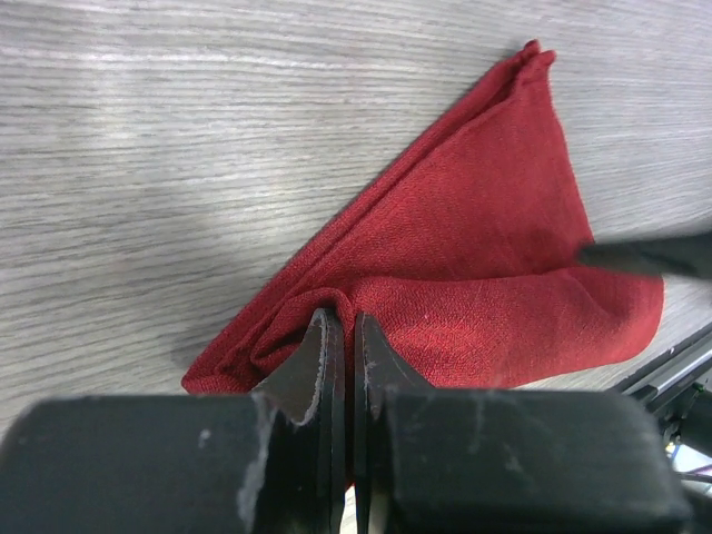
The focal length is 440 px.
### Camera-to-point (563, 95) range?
Around 21.5 centimetres

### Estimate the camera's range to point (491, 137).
Around 19.0 centimetres

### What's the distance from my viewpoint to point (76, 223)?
Around 11.4 centimetres

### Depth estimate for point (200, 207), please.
Around 13.1 centimetres

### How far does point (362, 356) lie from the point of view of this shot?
Around 10.1 centimetres

